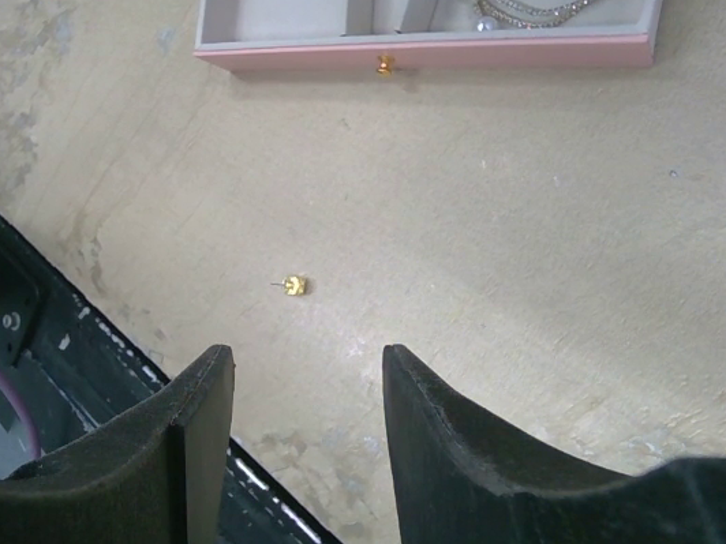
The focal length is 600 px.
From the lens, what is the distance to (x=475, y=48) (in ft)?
0.821

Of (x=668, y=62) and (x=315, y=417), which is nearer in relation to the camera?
(x=668, y=62)

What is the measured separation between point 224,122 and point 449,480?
306 millimetres

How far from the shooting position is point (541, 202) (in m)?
0.261

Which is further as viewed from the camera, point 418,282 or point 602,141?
point 418,282

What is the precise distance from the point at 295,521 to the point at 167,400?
23.6cm

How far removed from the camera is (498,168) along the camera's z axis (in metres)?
0.270

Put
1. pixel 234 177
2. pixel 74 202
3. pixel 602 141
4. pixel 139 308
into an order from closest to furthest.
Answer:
pixel 602 141, pixel 234 177, pixel 139 308, pixel 74 202

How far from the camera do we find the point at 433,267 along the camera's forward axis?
282 mm

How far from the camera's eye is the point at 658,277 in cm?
24.0

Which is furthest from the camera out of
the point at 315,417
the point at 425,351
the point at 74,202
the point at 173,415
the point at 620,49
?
the point at 74,202

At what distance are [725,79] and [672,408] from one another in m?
0.125

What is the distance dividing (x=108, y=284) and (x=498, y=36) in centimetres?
28.7

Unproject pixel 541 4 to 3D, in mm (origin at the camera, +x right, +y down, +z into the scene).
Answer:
(74, -112, 258)

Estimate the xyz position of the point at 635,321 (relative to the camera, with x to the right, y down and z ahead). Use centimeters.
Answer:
(10.7, 2.0, 24.3)

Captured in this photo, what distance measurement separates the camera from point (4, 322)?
417mm

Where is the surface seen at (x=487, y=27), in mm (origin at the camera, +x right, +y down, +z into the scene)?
(54, -106, 267)

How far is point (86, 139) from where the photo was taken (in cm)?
40.3

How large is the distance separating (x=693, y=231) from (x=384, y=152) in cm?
13.8

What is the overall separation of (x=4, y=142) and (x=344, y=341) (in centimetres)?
34.2

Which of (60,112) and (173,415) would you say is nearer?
(173,415)

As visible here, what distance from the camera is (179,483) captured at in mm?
85

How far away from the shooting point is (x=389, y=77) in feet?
0.973
